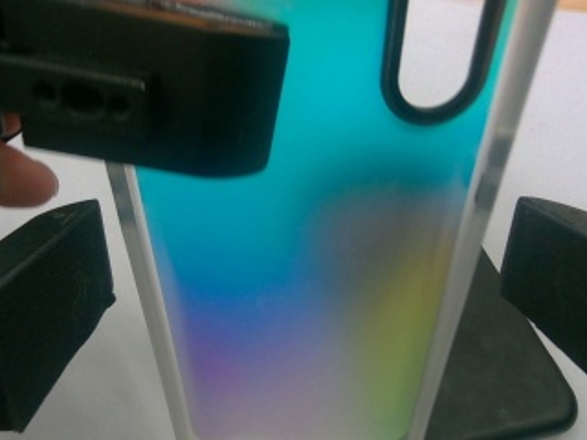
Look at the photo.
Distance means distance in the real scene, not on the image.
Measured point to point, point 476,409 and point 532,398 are 0.02 meters apart.
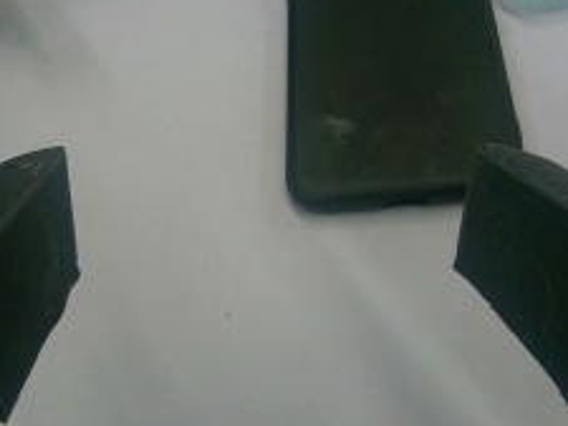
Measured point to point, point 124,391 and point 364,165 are 0.11 meters apart.
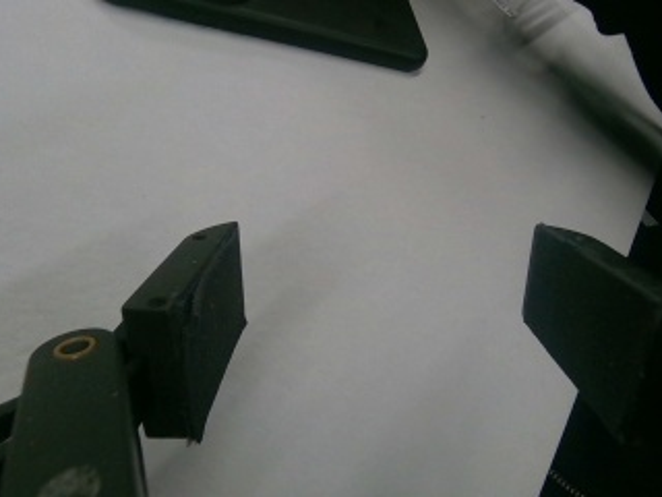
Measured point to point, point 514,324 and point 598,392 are 0.12 meters apart.
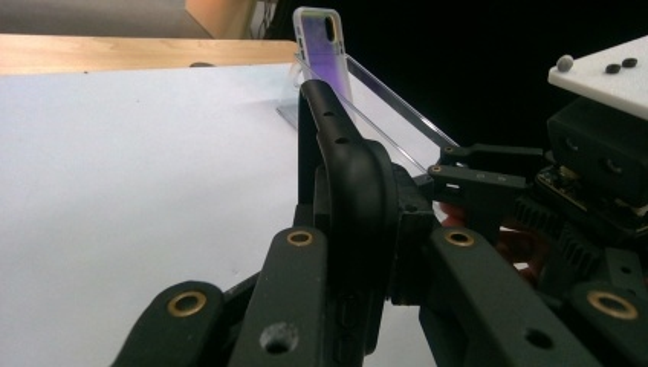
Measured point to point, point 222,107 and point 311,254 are 0.33 meters apart.
